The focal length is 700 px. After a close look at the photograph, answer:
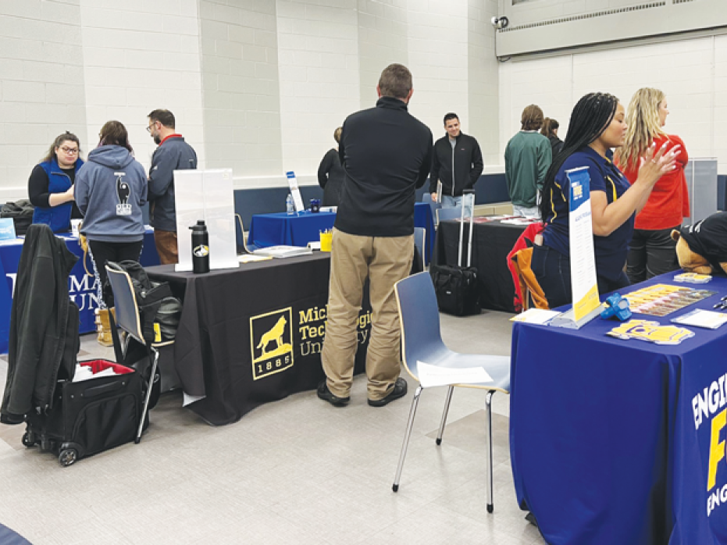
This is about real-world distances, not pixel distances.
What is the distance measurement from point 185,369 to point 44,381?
1.81 feet

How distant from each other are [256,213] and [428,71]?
3064mm

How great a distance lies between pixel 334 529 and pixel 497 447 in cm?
86

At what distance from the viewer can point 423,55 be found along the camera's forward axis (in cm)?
857

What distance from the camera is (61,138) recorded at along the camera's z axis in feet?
15.9

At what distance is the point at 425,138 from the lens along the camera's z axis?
10.9 ft

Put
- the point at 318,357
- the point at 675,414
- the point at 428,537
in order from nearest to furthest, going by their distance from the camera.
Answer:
the point at 675,414, the point at 428,537, the point at 318,357

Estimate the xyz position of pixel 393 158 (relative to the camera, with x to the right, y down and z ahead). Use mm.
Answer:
(137, -523, 3214)

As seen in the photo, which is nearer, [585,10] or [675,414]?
[675,414]

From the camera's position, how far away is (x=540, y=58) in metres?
8.97

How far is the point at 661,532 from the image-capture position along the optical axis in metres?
1.72

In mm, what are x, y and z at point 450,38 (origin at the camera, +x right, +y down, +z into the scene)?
(1105, -2950, 8817)

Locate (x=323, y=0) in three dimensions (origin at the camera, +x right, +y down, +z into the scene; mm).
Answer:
(-420, -2900, 7530)

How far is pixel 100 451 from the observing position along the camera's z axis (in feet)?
9.61

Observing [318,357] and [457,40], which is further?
[457,40]

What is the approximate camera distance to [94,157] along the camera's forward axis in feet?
13.8

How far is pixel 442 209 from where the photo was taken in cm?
556

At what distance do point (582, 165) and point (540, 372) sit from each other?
2.27ft

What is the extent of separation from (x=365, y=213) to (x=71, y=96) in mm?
3926

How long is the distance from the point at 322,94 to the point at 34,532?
239 inches

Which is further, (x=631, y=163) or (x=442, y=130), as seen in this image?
(x=442, y=130)

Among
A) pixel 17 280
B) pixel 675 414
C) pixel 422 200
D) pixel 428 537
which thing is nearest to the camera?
pixel 675 414

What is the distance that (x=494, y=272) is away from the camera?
525 centimetres
